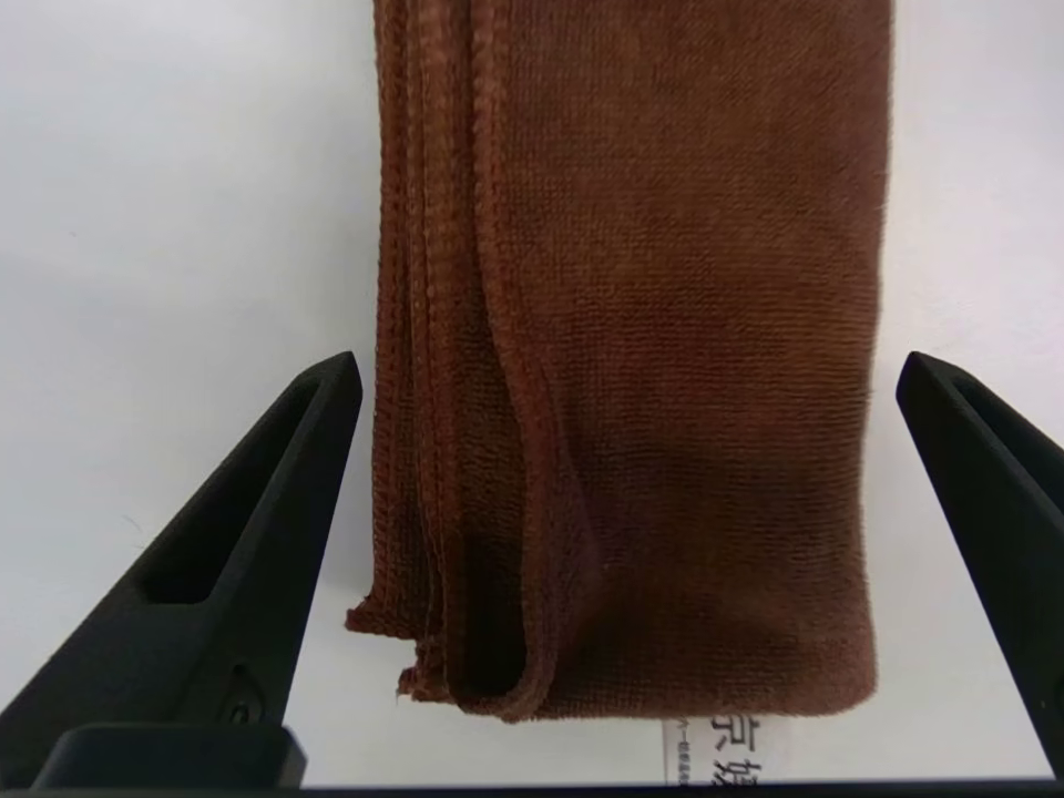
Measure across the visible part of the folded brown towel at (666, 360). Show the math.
Physical size ≈ 9.0 cm
Edges: (377, 353), (871, 365)
Size in the image = √((871 - 377)² + (365 - 353)²) = 494 px
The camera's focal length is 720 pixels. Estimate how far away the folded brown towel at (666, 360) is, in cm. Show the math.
Distance = focal length · physical size / size in the image = 720 · 9.0 / 494 = 13.1 cm
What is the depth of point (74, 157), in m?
0.16
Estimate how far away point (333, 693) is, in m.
0.19
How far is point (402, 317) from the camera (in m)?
0.13
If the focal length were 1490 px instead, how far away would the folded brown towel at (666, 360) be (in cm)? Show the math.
Distance = focal length · physical size / size in the image = 1490 · 9.0 / 494 = 27.1 cm
